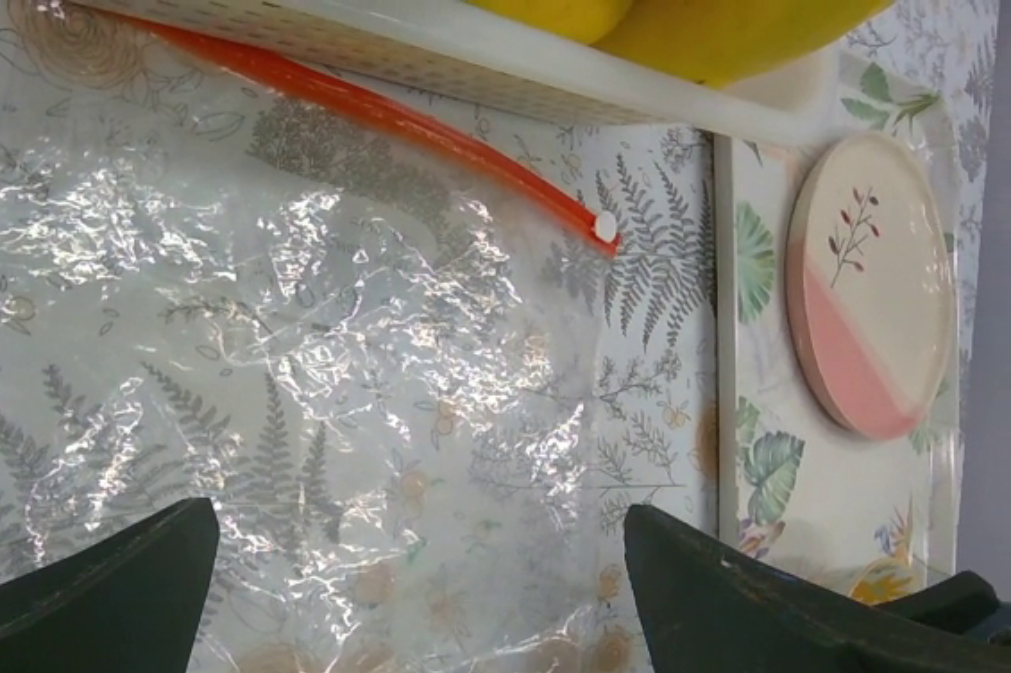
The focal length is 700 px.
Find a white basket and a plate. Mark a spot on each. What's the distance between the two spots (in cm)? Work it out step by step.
White basket: at (444, 45), depth ≈ 17.3 cm
Plate: at (870, 285), depth ≈ 47.7 cm
Gap in the image plane ≈ 30.2 cm
Depth gap = 47.7 − 17.3 = 30.4 cm
Total distance = √(gap in the image plane² + depth gap²) = √(30.2² + 30.4²) = 42.9 cm
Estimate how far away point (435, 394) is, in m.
0.301
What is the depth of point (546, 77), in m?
0.193
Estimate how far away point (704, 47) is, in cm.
22.2
